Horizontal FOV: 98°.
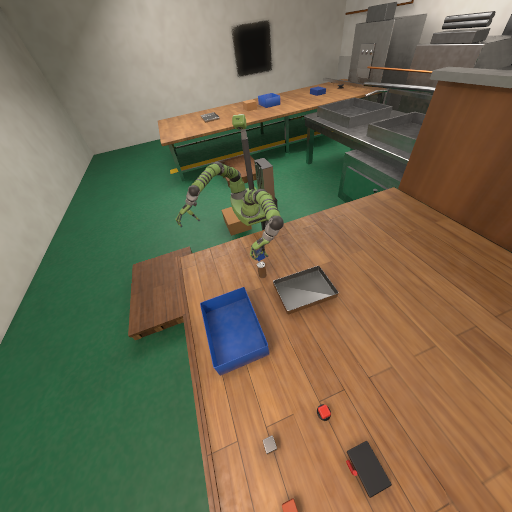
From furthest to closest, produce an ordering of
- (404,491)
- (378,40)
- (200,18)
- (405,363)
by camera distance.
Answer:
(200,18)
(378,40)
(405,363)
(404,491)

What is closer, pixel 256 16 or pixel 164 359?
pixel 164 359

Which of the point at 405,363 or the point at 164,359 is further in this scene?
the point at 164,359

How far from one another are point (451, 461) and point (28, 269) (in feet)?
15.99

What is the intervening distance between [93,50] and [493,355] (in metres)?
9.24

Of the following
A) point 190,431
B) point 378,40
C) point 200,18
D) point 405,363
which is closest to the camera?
point 405,363

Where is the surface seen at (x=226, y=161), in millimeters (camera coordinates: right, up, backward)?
(-683, 2188, -5109)

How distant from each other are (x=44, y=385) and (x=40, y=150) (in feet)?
15.75

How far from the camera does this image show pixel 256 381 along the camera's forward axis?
3.818ft

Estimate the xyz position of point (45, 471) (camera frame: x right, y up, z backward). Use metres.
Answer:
(-1.644, -1.683, -1.724)

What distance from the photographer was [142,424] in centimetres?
186.3

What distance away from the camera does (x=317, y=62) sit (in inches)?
300.89

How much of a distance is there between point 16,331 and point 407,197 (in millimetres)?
4639

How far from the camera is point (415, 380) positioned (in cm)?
108.3

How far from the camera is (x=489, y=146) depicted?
1.47 m

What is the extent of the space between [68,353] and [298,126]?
7.39 metres

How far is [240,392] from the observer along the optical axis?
113.7 centimetres

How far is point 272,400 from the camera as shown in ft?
3.60

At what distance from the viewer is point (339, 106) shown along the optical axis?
4.21 metres

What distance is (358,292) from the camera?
57.48 inches

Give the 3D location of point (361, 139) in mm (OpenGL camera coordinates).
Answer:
(1528, 1688, -3197)

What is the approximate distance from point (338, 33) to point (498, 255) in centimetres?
942.4
